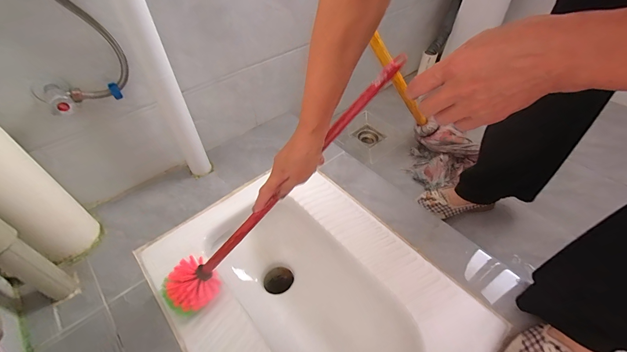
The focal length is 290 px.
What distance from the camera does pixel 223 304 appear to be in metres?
0.52

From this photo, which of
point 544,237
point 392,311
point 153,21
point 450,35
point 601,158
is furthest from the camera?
point 450,35

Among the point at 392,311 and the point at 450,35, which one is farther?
the point at 450,35

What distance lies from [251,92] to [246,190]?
266 mm

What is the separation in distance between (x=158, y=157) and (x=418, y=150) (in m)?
0.77

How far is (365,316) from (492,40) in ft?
1.91

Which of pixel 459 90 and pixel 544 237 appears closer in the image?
pixel 459 90

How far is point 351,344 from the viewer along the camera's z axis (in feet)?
1.96

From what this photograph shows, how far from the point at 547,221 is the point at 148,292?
0.96 m

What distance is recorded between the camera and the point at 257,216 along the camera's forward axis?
1.545ft

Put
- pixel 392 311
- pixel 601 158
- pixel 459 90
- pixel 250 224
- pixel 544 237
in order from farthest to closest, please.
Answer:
pixel 601 158 > pixel 544 237 > pixel 392 311 > pixel 250 224 > pixel 459 90

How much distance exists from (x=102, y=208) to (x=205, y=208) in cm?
22.8

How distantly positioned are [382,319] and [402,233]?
0.19 meters

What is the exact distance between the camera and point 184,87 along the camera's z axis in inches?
25.49

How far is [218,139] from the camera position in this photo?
77.1cm

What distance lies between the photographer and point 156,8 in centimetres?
52.1

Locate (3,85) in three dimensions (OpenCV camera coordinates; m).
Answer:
(-0.480, -0.140, 0.450)

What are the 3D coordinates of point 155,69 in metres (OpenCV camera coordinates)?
(-0.315, -0.212, 0.580)

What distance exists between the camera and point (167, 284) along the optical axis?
0.48 meters

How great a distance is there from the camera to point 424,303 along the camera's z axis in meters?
0.52

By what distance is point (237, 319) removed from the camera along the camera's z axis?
502 mm

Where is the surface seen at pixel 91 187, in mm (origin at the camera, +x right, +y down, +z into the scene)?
(-477, 26, 625)

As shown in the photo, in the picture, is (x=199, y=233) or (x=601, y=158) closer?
(x=199, y=233)
